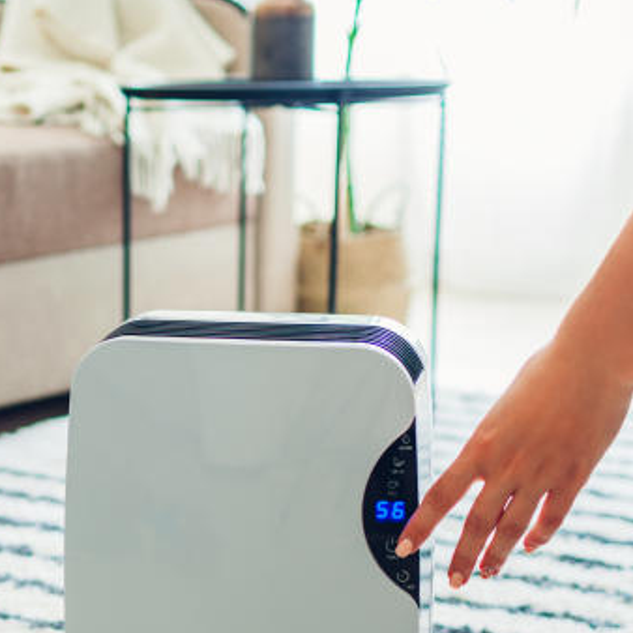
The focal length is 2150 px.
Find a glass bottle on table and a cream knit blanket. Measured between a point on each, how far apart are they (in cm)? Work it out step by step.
Glass bottle on table: pixel (281, 29), depth ≈ 310.9 cm
Cream knit blanket: pixel (103, 55), depth ≈ 372.3 cm
Difference across the image ≈ 23.9 cm
Depth difference = 372.3 - 310.9 = 61.4 cm
Distance = √(difference across the image² + depth difference²) = √(23.9² + 61.4²) = 65.9 cm
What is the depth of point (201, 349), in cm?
199.2
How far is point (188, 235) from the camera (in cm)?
354.9
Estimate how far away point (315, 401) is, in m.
1.972
